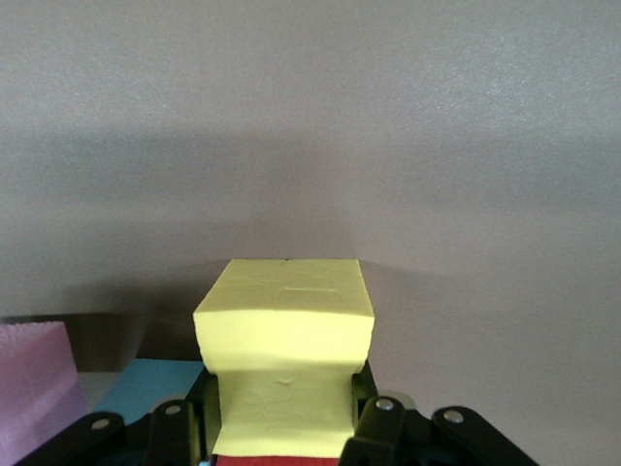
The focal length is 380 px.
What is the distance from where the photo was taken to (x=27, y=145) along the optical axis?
0.574ft

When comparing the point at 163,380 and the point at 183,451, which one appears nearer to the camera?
the point at 183,451

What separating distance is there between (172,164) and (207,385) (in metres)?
0.100

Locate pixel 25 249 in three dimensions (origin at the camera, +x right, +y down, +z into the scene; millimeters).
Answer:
(-146, 8, 189)

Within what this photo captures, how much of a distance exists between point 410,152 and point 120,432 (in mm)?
149

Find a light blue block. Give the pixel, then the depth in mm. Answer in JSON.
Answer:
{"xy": [147, 382], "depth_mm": 182}

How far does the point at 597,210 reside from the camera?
17.2 cm

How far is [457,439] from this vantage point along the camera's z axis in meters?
0.096

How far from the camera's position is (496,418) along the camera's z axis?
0.203 m

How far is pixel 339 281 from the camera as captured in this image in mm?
155

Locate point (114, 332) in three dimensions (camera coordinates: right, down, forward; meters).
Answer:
(-0.106, 0.052, 0.199)

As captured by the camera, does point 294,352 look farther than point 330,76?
No

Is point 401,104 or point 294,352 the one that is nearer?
point 294,352

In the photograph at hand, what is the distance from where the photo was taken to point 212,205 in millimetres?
178

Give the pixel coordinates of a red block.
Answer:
(280, 460)

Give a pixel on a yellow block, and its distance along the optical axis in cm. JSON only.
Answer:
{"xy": [284, 340], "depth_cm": 12.9}

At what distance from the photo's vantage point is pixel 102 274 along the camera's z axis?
19.0 centimetres

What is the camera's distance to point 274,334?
129 mm

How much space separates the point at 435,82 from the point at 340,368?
0.124 metres

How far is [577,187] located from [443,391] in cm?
12.1
